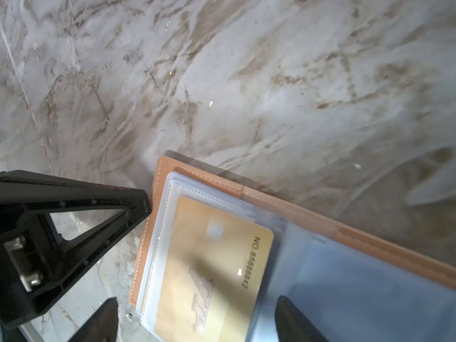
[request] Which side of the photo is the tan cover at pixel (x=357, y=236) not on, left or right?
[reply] Left.
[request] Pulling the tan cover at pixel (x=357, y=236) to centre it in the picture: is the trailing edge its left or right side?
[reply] Right.
